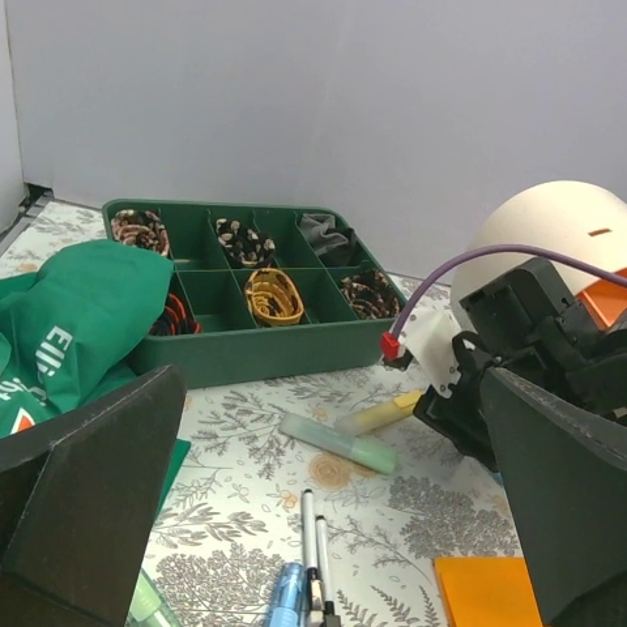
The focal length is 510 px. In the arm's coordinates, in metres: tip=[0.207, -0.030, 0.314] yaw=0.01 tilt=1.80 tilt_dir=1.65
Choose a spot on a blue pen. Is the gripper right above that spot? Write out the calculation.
Blue pen: at (288, 597)
Where the gripper would land: below the image
Gap right in the image ≈ 0.053 m
Gap up in the image ≈ 0.067 m
Image right, in the arm's axes = (cos(yaw), sin(yaw)) = (cos(0.01), sin(0.01)) = (1.000, 0.010)
Image up, in the arm's axes = (-sin(yaw), cos(yaw)) = (-0.010, 1.000)
Move = gap right × image right + gap up × image up = 0.053 × (1.000, 0.010) + 0.067 × (-0.010, 1.000) = (0.052, 0.068) m
Goal = tip + move = (0.207, -0.030) + (0.052, 0.068) = (0.259, 0.038) m
Distance to move = √(0.052² + 0.068²) = 0.086 m
Lined up (within 0.02 m)? 0.086 ≥ 0.02, so no
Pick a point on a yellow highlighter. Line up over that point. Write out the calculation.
Yellow highlighter: at (397, 408)
Where the gripper would land: below the image
Gap right in the image ≈ 0.156 m
Gap up in the image ≈ 0.277 m
Image right, in the arm's axes = (cos(yaw), sin(yaw)) = (cos(0.01), sin(0.01)) = (1.000, 0.010)
Image up, in the arm's axes = (-sin(yaw), cos(yaw)) = (-0.010, 1.000)
Move = gap right × image right + gap up × image up = 0.156 × (1.000, 0.010) + 0.277 × (-0.010, 1.000) = (0.153, 0.279) m
Goal = tip + move = (0.207, -0.030) + (0.153, 0.279) = (0.360, 0.249) m
Distance to move = √(0.153² + 0.279²) = 0.318 m
Already lined up (within 0.02 m)? 0.318 ≥ 0.02, so no
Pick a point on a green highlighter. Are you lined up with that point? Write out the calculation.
Green highlighter: at (371, 453)
Where the gripper would land: below the image
Gap right in the image ≈ 0.122 m
Gap up in the image ≈ 0.208 m
Image right, in the arm's axes = (cos(yaw), sin(yaw)) = (cos(0.01), sin(0.01)) = (1.000, 0.010)
Image up, in the arm's axes = (-sin(yaw), cos(yaw)) = (-0.010, 1.000)
Move = gap right × image right + gap up × image up = 0.122 × (1.000, 0.010) + 0.208 × (-0.010, 1.000) = (0.120, 0.209) m
Goal = tip + move = (0.207, -0.030) + (0.120, 0.209) = (0.327, 0.179) m
Distance to move = √(0.120² + 0.209²) = 0.241 m
Lined up (within 0.02 m)? 0.241 ≥ 0.02, so no
